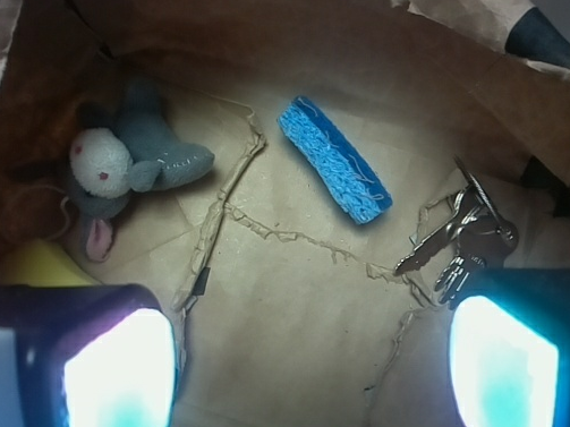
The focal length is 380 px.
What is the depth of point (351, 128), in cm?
20.2
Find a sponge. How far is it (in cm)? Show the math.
Pixel: (349, 177)
Endpoints: (291, 104), (377, 215)
Span in the image = sqrt((377 - 291)**2 + (215 - 104)**2) = 140 px
Real span ~ 6.6 cm
Distance from the camera = focal length * real span / span in the image = 380 * 6.6 / 140 = 17.9 cm
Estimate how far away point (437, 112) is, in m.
0.199
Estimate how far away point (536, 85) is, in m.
0.117
